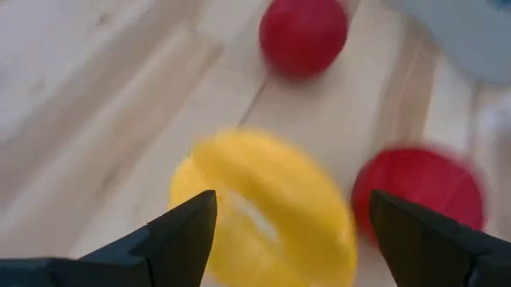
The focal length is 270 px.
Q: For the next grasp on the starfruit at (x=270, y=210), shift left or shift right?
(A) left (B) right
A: A
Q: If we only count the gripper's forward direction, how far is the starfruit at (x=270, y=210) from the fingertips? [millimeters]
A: 11 millimeters.
